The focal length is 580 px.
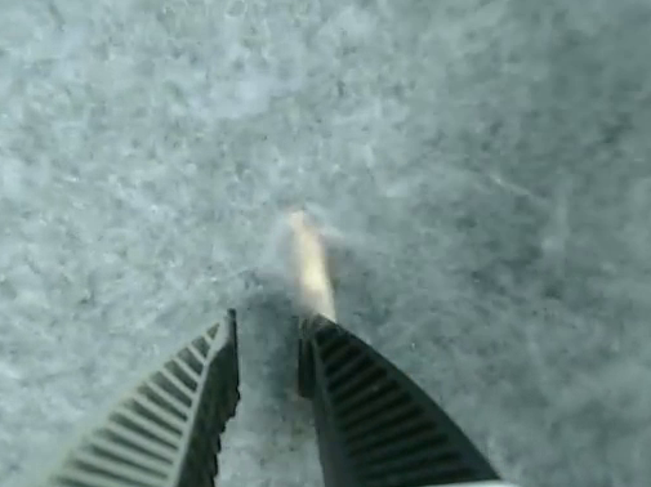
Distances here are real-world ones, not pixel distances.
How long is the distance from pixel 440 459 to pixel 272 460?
0.225 feet

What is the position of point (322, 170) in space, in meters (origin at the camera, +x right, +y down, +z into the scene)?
(-0.001, -0.016, 0.130)

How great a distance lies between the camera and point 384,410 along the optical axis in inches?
3.79

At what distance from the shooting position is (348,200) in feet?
0.433

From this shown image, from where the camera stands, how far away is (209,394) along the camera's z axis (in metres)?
0.103

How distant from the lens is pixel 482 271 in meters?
0.136

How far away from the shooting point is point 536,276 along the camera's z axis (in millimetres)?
136

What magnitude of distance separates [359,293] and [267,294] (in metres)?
0.021

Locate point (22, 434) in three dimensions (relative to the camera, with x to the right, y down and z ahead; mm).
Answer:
(-77, 48, 144)

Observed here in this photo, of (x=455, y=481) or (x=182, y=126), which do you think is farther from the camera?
(x=182, y=126)

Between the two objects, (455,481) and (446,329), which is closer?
(455,481)

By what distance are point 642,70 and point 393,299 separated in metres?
0.069

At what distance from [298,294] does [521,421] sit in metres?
0.062

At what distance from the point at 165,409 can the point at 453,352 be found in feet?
0.238

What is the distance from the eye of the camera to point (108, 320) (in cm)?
13.7

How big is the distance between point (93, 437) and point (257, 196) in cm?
6.3

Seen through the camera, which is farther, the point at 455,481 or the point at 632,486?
the point at 632,486

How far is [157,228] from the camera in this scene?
13.2 cm

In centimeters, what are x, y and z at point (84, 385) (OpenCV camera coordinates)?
(-5.9, 3.5, 14.1)

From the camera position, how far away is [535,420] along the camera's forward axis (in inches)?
5.66

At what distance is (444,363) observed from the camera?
0.459 ft
